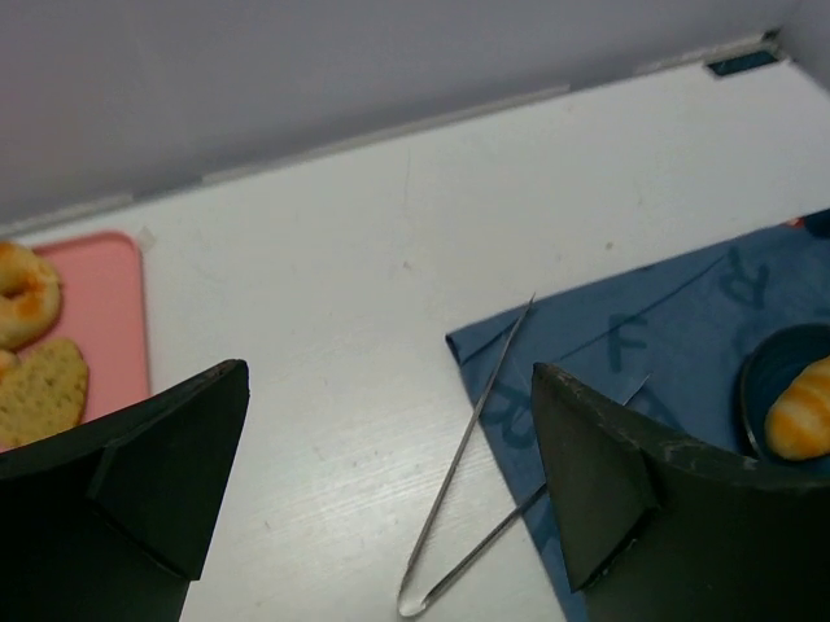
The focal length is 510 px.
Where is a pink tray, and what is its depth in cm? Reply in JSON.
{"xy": [99, 264], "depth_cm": 49.1}
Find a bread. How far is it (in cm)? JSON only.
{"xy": [799, 414], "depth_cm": 39.0}
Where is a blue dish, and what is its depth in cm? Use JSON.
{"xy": [782, 357], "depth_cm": 42.9}
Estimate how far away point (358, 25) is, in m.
0.491
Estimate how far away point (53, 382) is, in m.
0.411
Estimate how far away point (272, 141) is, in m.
0.571
